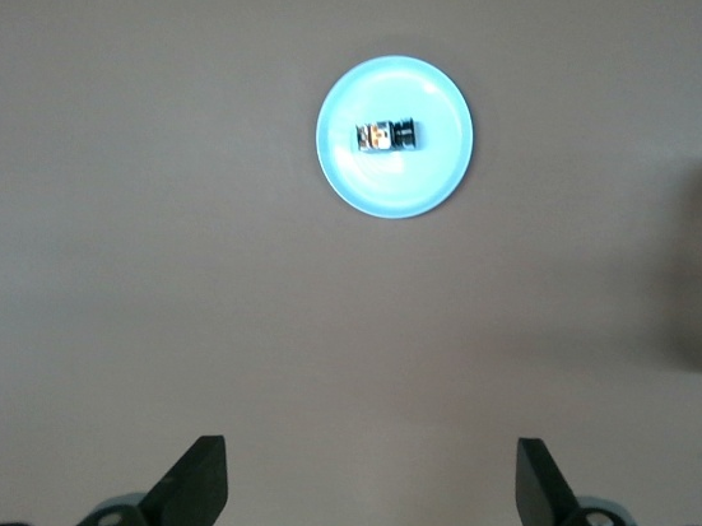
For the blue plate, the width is 7 inches.
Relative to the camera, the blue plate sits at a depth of 23 inches.
